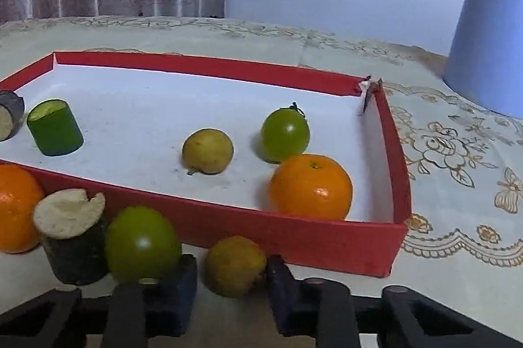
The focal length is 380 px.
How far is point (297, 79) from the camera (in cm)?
31.2
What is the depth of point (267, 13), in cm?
120.9
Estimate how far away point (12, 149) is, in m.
0.248
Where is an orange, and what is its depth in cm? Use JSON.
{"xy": [4, 207], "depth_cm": 15.3}
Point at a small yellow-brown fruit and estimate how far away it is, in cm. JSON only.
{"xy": [235, 264], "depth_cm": 15.0}
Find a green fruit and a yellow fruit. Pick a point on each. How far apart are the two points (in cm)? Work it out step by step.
Green fruit: pixel (285, 134), depth ≈ 23.3 cm
Yellow fruit: pixel (207, 152), depth ≈ 22.0 cm
Difference across the image ≈ 4.9 cm
Depth difference = 23.3 - 22.0 = 1.3 cm
Straight-line distance = √(difference across the image² + depth difference²) = √(4.9² + 1.3²) = 5.1 cm
